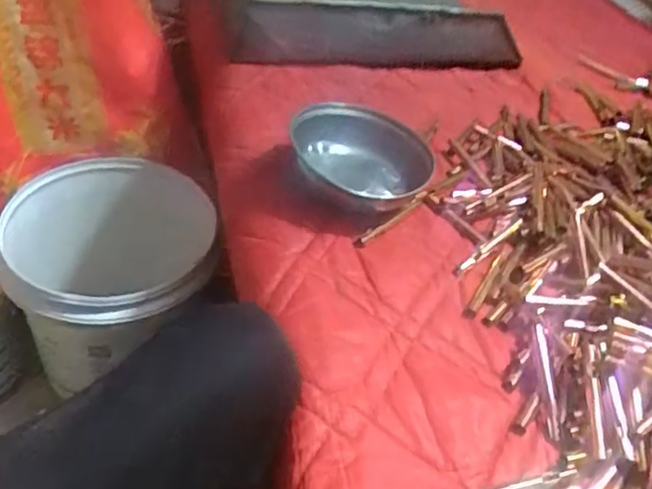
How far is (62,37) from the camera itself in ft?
2.498

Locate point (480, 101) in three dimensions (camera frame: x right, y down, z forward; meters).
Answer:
(0.185, -0.171, 0.751)

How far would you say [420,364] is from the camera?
0.487m

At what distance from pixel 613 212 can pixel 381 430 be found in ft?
1.130

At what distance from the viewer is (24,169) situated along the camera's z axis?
0.864 meters

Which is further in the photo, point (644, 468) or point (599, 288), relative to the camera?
point (599, 288)

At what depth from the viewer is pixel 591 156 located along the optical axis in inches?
28.22

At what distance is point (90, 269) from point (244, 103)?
37.5 cm

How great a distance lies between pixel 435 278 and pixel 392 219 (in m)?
0.070

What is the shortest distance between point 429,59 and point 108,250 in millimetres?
550

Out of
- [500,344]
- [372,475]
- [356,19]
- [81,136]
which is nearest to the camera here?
[372,475]

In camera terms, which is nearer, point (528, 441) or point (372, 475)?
point (372, 475)

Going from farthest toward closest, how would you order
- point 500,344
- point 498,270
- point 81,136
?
point 81,136, point 498,270, point 500,344

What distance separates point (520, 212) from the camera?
2.004 feet

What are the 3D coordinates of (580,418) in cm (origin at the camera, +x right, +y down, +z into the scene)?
(18.4, 12.6, 45.4)

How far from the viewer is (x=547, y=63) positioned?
1.023 m

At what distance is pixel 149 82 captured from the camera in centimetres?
83.7

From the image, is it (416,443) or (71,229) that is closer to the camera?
(416,443)

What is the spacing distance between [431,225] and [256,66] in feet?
1.035

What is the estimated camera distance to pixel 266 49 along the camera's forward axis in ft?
2.600

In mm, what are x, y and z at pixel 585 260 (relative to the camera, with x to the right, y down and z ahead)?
(238, 14, 575)

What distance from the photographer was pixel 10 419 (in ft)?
2.963

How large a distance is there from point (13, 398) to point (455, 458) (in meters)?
0.713
